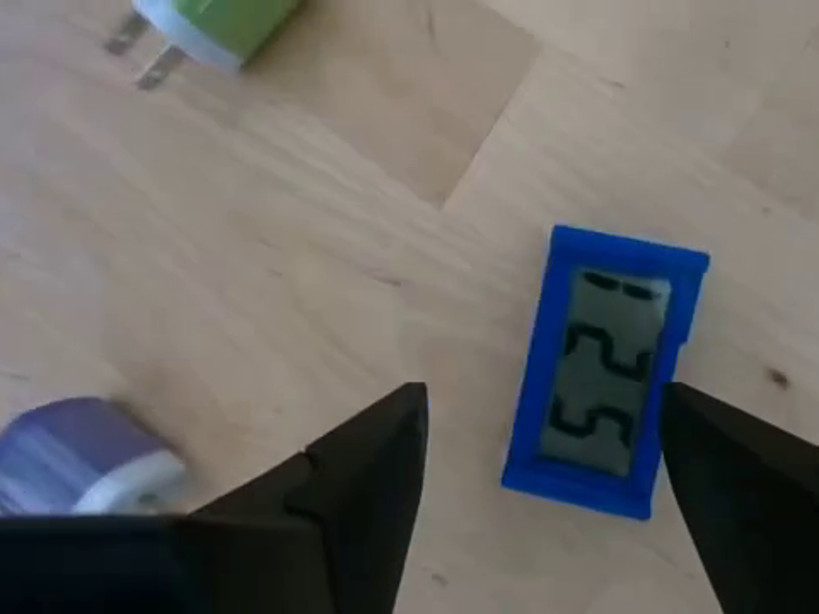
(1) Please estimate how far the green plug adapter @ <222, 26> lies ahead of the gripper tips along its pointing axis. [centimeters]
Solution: 5.1cm.
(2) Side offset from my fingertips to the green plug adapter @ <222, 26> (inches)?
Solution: Left 2.9in.
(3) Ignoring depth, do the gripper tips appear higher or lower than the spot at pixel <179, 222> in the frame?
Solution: Lower.
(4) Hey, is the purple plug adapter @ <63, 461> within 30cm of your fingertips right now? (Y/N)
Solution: Y.
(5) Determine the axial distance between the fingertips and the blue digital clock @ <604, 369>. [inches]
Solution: 0.7in.
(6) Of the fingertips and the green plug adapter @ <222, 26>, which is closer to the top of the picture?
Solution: The green plug adapter @ <222, 26>.
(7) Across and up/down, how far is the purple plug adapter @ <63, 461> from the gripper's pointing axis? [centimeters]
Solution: Left 11.6cm, down 2.7cm.
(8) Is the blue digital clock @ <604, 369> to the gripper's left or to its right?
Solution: Right.
